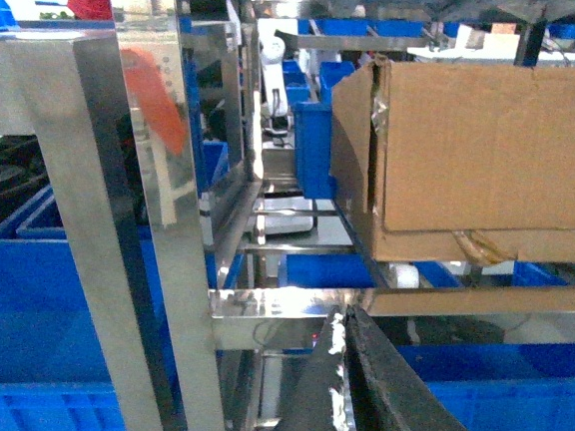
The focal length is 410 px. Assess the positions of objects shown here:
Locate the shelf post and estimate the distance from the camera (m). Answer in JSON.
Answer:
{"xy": [101, 231], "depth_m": 0.292}

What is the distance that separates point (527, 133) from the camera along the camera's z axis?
352 millimetres

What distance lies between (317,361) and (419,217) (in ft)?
1.067

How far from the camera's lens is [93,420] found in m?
0.479

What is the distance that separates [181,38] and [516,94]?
279mm

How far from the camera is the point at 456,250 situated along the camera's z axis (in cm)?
39.0

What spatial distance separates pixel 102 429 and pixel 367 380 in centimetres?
52.2

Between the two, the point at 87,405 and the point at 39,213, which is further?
the point at 39,213

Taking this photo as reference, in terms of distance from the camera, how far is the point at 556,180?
14.26 inches

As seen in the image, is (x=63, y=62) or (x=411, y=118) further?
(x=411, y=118)

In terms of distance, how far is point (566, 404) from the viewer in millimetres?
557

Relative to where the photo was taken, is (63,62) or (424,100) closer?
(63,62)

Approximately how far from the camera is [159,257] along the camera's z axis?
0.999ft

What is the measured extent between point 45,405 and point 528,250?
0.553 m

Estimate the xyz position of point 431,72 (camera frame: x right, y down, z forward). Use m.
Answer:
(0.123, -0.122, 0.342)

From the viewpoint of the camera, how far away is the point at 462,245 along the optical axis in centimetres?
38.7

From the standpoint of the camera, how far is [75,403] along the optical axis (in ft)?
1.528

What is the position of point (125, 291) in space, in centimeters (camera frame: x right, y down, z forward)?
(-12.4, 5.9, 31.7)
